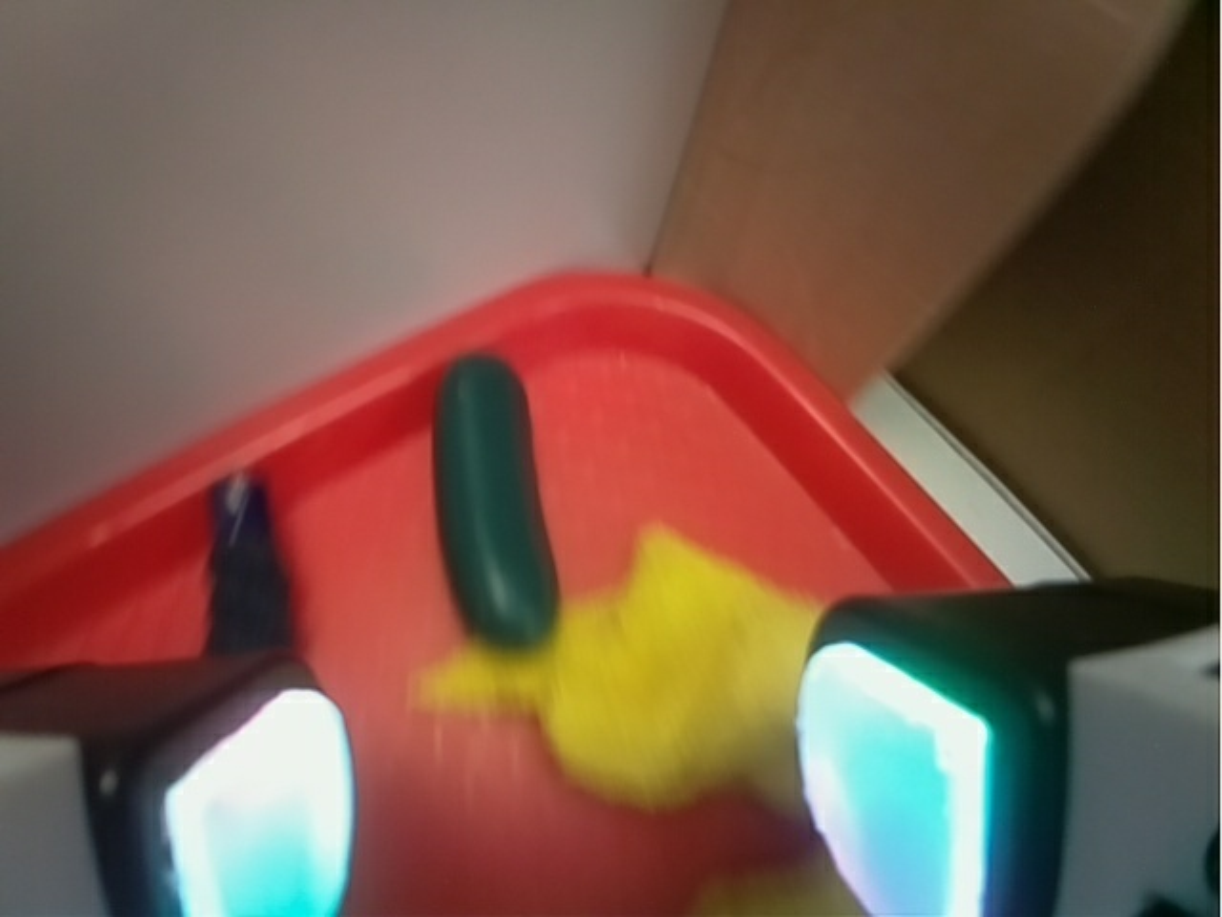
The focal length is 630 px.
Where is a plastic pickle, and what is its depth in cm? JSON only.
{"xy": [493, 499], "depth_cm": 13.6}
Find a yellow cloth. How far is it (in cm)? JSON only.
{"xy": [659, 679], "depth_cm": 11.6}
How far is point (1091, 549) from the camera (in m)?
0.175
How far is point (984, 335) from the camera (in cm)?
17.3
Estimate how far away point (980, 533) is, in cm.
17.9
